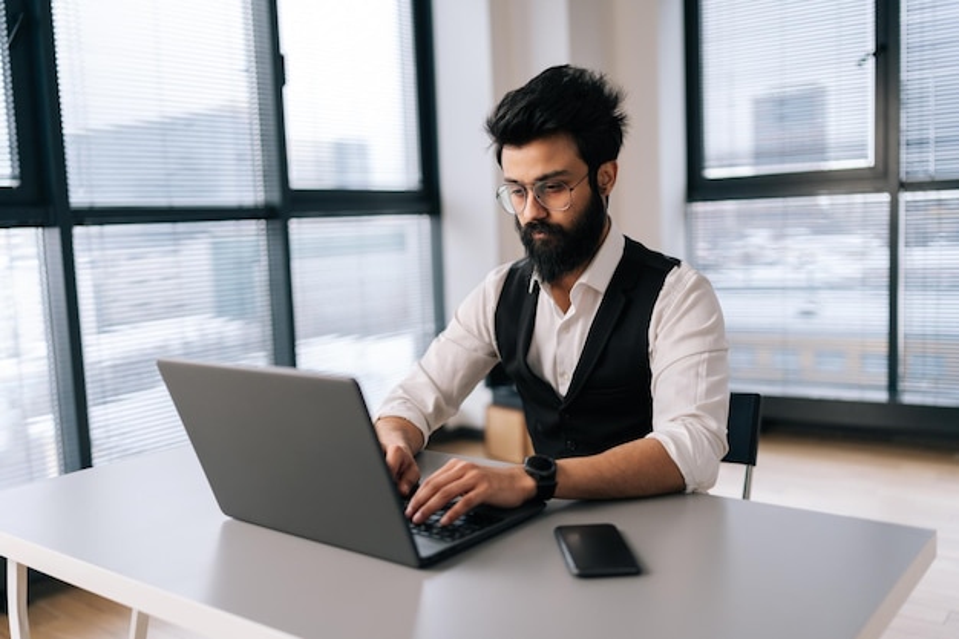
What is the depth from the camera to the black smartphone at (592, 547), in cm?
118.6
